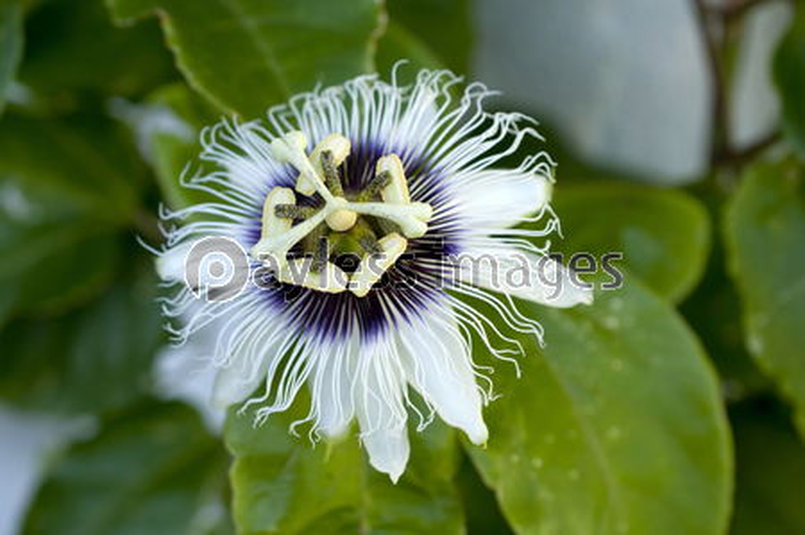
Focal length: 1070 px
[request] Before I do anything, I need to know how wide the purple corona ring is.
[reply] 6 centimetres.
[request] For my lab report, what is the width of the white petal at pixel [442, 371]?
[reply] 1 centimetre.
